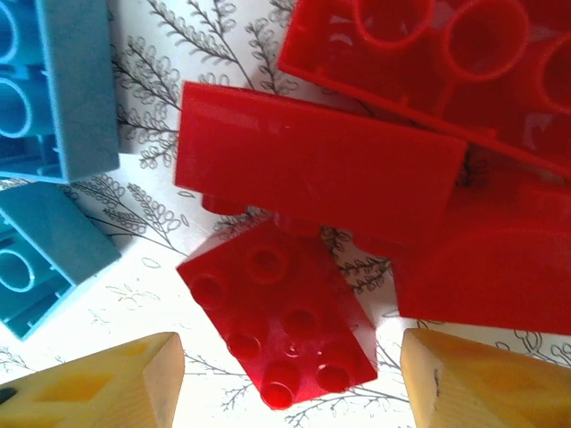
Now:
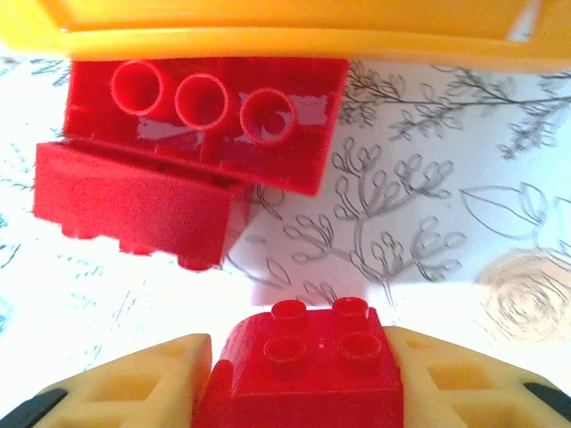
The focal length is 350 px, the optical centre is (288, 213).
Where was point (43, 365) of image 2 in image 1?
[172, 286]
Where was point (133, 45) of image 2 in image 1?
out of view
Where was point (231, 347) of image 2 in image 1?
moved
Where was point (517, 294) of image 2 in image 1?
out of view
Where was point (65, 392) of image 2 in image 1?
on the gripper
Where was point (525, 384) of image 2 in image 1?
on the gripper
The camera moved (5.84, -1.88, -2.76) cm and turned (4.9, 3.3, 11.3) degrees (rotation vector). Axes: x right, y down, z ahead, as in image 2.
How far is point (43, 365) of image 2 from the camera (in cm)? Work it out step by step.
Match in image 1: (172, 286)
Lens distortion: small
Without the rotation = (172, 286) rotated by (-4.9, -3.3, -11.3) degrees = (167, 344)
Shift in x = 167 - 43 = 124 px
Pixels from centre = 167 - 288 = -121 px
Depth = (focal length * move right - pixels from centre * move ahead) / shift = (350 * 5.84 - (-121) * (-2.76)) / 124 = (2044 - 333.96) / 124 = 1710.04 / 124 = 13.8 cm
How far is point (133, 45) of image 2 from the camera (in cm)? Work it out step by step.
Match in image 1: out of view, so can't triangulate
Depth by eye ~ 7.0 cm
